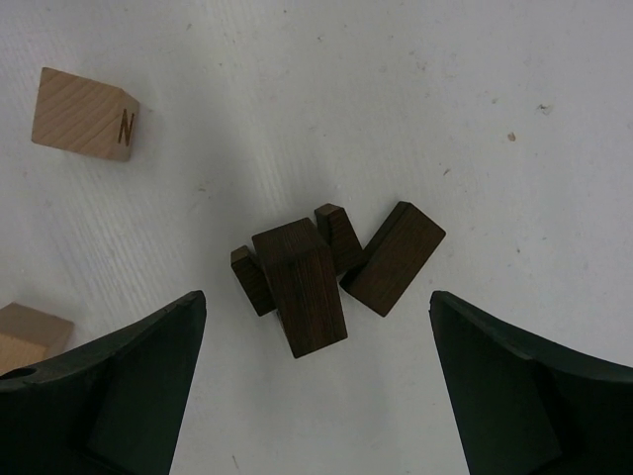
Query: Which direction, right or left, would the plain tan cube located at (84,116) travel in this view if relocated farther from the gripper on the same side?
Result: left
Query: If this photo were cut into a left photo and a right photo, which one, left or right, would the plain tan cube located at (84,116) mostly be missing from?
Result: right
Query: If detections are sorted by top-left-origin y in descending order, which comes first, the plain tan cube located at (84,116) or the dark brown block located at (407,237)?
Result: the dark brown block
